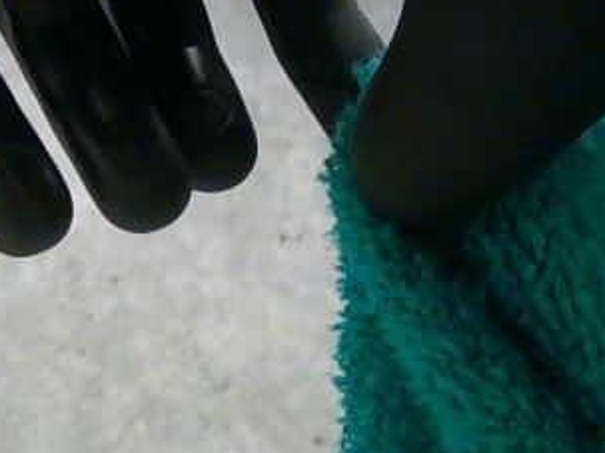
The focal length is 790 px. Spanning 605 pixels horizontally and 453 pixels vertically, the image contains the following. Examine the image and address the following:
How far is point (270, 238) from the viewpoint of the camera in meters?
0.970

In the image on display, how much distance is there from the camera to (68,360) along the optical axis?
75.7 cm

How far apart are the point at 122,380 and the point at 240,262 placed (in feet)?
0.722

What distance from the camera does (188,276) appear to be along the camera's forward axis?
88.4cm

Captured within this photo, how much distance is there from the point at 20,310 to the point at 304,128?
1.680 ft

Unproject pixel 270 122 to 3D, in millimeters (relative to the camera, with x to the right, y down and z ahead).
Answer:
(-47, -146, 1106)

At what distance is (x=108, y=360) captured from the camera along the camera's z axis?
776 mm

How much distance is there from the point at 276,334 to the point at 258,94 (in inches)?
15.87

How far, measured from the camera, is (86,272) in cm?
83.1

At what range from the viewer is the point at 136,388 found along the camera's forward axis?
2.525ft

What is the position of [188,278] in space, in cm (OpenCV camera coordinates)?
(-13.0, 5.9, 88.2)

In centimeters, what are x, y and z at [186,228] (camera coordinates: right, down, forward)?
(-13.9, 0.2, 92.7)

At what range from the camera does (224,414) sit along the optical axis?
0.793 metres

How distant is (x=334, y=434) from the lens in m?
0.833

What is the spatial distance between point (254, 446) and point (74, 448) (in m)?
0.181

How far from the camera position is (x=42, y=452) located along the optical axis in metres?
0.691
